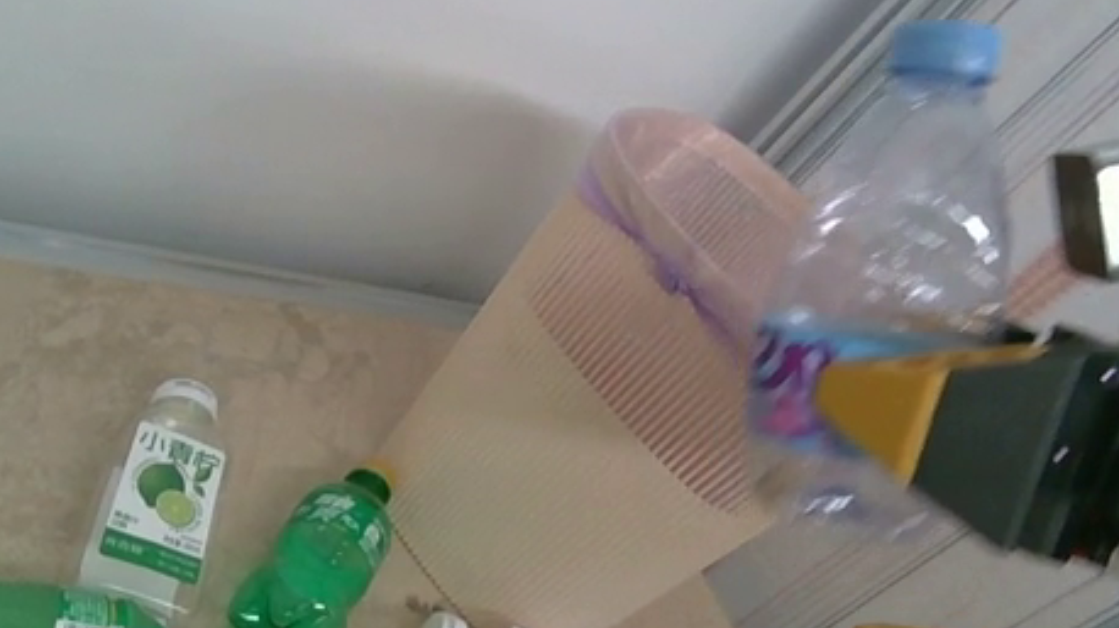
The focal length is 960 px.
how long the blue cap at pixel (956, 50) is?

Around 3.1 centimeters

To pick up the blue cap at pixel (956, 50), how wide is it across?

Around 1.7 centimeters

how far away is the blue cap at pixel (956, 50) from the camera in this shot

Around 28.2 centimeters

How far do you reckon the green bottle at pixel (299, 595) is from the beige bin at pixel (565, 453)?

Around 17.2 centimeters

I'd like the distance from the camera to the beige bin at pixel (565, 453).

Around 56.5 centimeters

